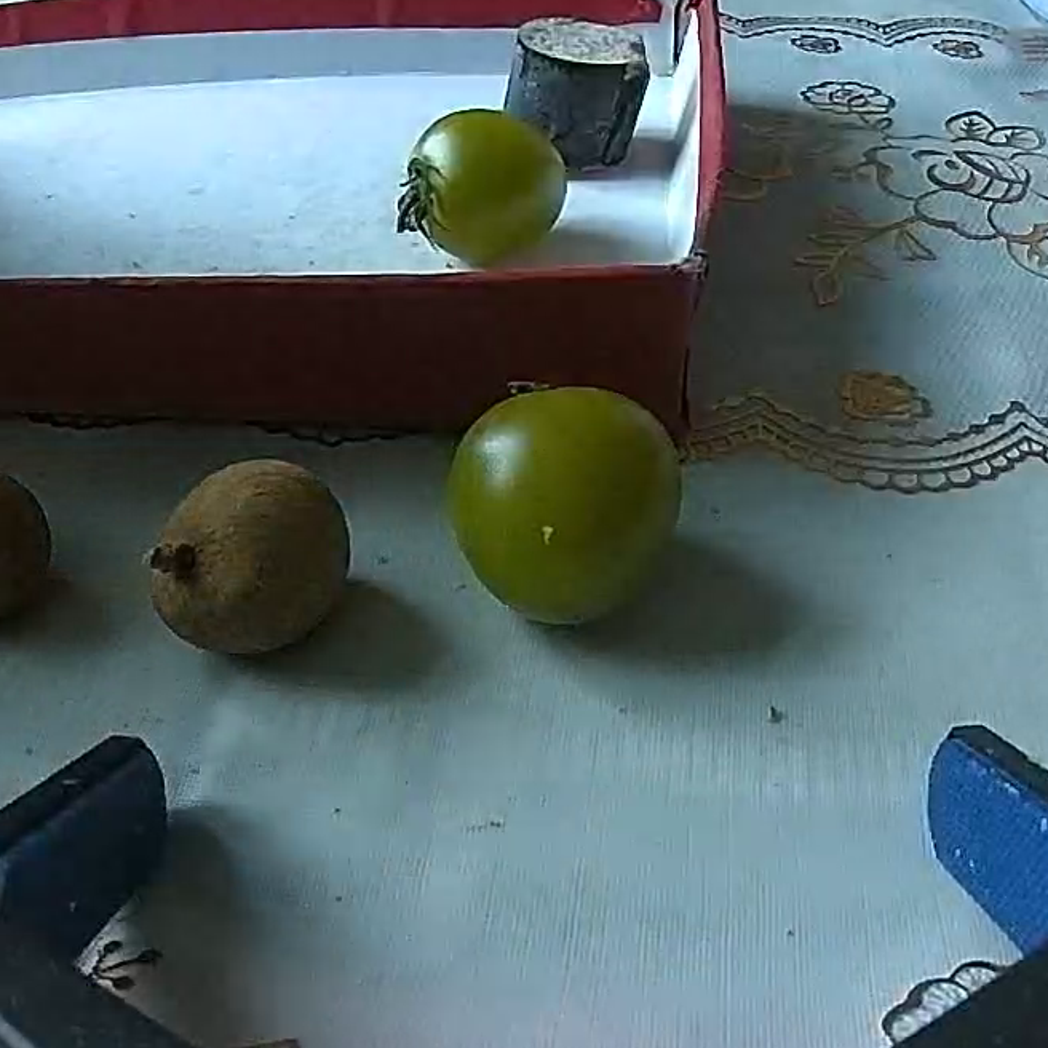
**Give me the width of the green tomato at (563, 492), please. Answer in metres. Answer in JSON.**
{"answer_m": 0.033}

